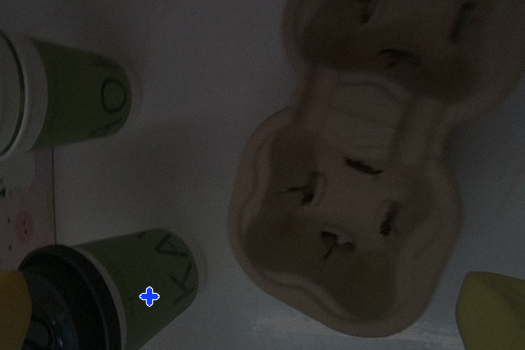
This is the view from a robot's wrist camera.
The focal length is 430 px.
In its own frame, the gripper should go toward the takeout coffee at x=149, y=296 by 6 cm to the left and 13 cm down.
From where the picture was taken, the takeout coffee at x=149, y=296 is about 26 cm away.
